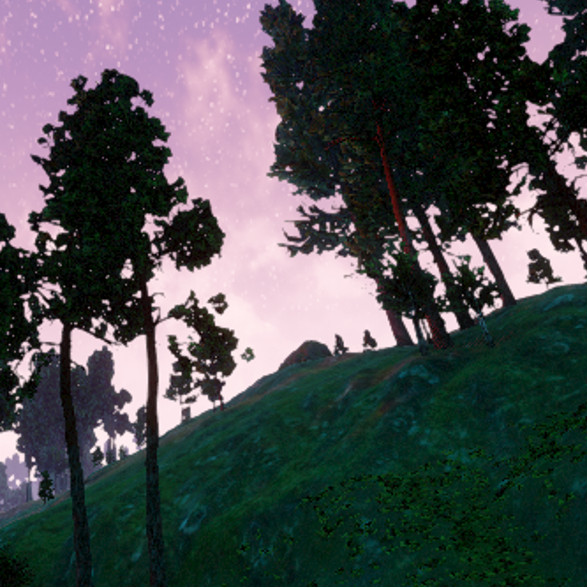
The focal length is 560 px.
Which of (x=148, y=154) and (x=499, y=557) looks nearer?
(x=499, y=557)

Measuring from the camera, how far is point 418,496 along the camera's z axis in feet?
113

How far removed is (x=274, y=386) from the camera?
72.5m

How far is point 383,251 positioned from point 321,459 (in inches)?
1711

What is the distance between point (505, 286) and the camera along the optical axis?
2604 inches

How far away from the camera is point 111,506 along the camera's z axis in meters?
46.9

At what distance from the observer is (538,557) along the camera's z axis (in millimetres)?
28174

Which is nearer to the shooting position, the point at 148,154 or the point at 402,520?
the point at 402,520

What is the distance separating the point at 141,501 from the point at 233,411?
66.9ft

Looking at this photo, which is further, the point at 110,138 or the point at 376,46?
the point at 376,46

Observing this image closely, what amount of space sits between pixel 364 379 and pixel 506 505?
22.4 meters

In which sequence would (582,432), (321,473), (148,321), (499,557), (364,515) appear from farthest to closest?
(321,473), (148,321), (364,515), (582,432), (499,557)

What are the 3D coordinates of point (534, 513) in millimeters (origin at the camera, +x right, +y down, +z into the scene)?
(10307, 9448, 29802)

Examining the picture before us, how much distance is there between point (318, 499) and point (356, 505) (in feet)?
9.32

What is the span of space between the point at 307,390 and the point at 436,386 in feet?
55.5

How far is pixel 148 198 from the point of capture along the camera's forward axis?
34.0m

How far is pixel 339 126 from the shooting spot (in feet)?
220

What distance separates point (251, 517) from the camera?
127ft

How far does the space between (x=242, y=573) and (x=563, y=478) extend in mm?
18077

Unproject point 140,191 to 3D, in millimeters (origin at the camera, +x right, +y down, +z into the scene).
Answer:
(-9858, -6536, 34291)

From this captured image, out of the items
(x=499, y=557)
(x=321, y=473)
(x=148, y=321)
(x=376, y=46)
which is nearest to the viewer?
(x=499, y=557)

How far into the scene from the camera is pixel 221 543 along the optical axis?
124ft

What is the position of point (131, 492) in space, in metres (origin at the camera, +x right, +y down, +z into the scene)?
(-14.00, 16.35, 48.86)
